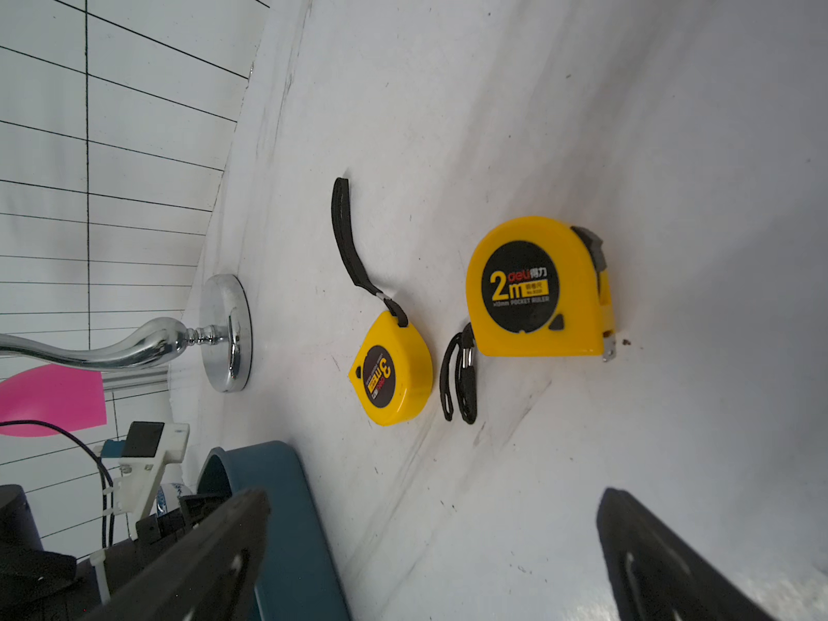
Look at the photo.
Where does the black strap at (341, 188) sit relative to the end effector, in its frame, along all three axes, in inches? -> left 2.8 in, then up 1.9 in, then forward 8.3 in
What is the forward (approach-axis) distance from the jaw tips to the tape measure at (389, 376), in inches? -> 4.0 in
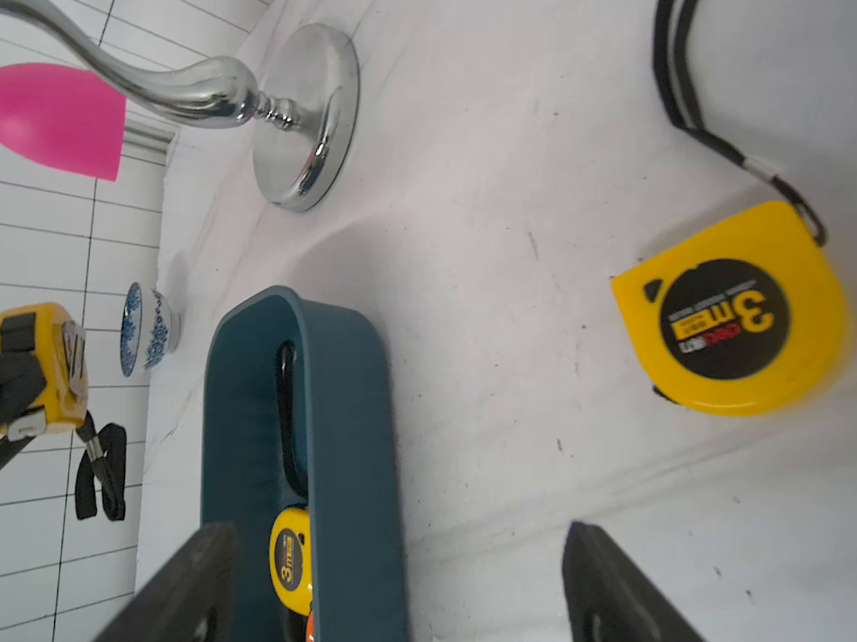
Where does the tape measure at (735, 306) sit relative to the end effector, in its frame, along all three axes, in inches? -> right 4.0 in, then up 0.6 in, then forward 2.5 in
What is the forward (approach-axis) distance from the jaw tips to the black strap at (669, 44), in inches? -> 5.9 in
